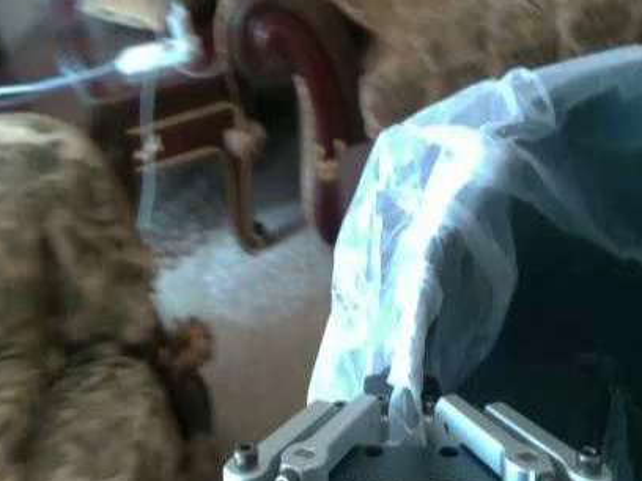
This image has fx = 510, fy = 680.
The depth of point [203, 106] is 141 centimetres.
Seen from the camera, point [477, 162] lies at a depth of 18 centimetres.
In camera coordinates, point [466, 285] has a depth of 18 centimetres.
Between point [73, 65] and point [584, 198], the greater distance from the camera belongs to point [73, 65].
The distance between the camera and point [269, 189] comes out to 187 centimetres.
